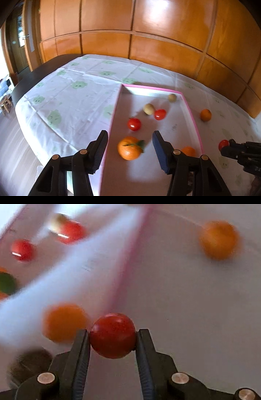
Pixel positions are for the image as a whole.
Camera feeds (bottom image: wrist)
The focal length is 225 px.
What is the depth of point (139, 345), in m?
0.11
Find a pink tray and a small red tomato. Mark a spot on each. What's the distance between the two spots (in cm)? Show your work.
Pink tray: at (100, 258), depth ~ 24.1 cm
Small red tomato: at (112, 340), depth ~ 11.5 cm
Gap across the image ~ 5.5 cm
Depth gap = 24.1 - 11.5 = 12.6 cm
Distance = sqrt(gap across the image**2 + depth gap**2) = sqrt(5.5**2 + 12.6**2) = 13.7 cm
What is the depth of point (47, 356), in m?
0.18
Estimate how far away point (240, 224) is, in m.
0.22
